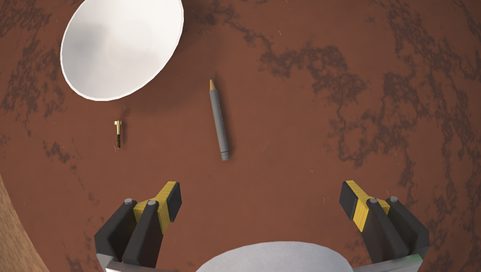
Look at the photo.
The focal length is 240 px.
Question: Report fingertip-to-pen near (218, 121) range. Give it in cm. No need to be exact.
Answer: 14

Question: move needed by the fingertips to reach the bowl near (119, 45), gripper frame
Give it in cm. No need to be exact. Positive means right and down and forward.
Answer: (-19, -12, +17)

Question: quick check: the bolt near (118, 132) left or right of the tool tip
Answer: left

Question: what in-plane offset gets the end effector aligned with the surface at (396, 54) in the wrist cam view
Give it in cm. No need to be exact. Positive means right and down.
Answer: (+22, -12)

